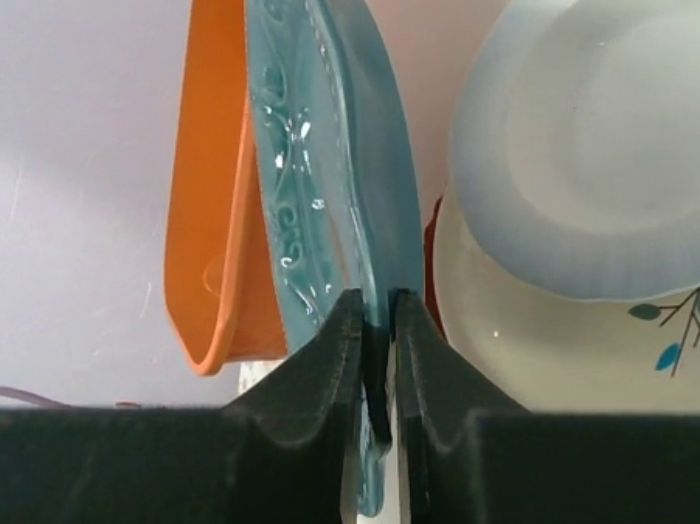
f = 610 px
1. Which is the closer of the two, point x=592, y=72 or point x=494, y=400?
point x=494, y=400
2. nearer the camera? point x=30, y=337 or point x=598, y=22
point x=598, y=22
3. Please report the distance between the lens and point x=387, y=141. Give it in centimeters.
14.0 cm
